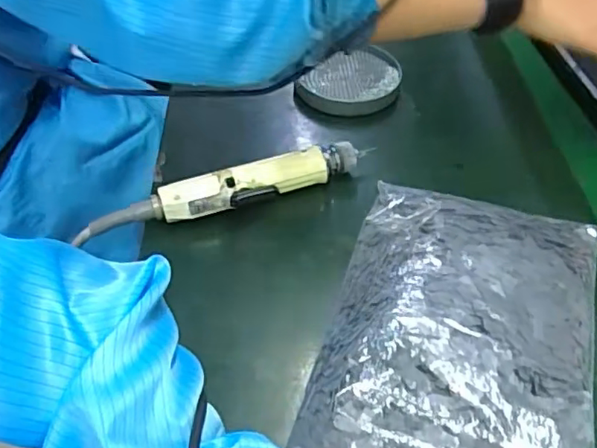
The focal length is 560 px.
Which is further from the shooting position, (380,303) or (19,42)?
(19,42)

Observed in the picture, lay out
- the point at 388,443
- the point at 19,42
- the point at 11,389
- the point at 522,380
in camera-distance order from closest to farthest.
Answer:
the point at 11,389, the point at 388,443, the point at 522,380, the point at 19,42

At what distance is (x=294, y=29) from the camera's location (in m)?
0.390

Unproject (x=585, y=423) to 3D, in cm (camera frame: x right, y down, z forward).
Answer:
(18.4, 12.8, 35.6)

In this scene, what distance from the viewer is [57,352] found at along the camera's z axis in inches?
10.84

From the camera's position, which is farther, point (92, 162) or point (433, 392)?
point (92, 162)

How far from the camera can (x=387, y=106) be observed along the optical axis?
0.587 meters

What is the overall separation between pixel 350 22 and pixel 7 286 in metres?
0.285

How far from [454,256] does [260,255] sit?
0.160 metres

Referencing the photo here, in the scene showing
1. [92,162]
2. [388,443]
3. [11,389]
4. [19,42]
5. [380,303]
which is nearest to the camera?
[11,389]

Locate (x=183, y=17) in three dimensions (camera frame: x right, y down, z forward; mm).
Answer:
(-77, -140, 383)

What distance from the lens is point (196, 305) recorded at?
434 mm

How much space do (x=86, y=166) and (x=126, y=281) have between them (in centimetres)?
45.5

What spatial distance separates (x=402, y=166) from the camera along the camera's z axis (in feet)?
1.760

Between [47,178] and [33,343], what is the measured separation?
0.494 meters

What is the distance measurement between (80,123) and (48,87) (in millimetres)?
64

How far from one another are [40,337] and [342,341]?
0.190 metres

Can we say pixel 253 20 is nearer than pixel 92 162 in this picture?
Yes

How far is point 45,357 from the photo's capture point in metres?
0.273

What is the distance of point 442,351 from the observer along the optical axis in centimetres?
37.1

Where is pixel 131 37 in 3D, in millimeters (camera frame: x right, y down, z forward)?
(-117, -132, 400)

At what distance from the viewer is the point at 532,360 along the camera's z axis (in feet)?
1.206

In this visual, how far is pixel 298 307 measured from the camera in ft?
1.400
